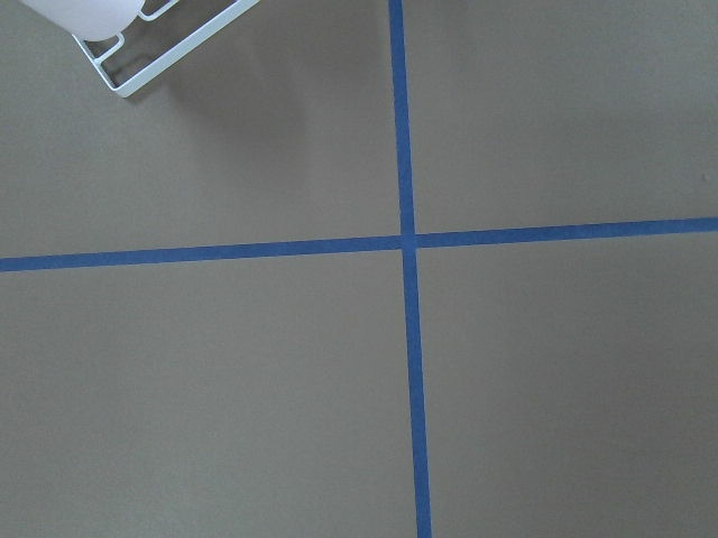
Q: How far off is the point at 94,142 from whoever took this picture, in inches?
A: 15.0 inches.
Q: How far from the camera would you say the point at 693,281 is, in inches?
A: 13.8 inches.
Q: How long would a straight line from the point at 627,40 to the point at 94,142 be, in inches?
A: 15.1 inches.
Q: What depth would a depth sensor at the camera report for the point at 291,200, in inches?
A: 14.5 inches.
Q: Estimate the distance between the camera and the point at 627,40. Measure in inches.
A: 14.1 inches.
Q: Using depth, how far is the point at 693,281 from the point at 291,200, in inches?
A: 11.0 inches.
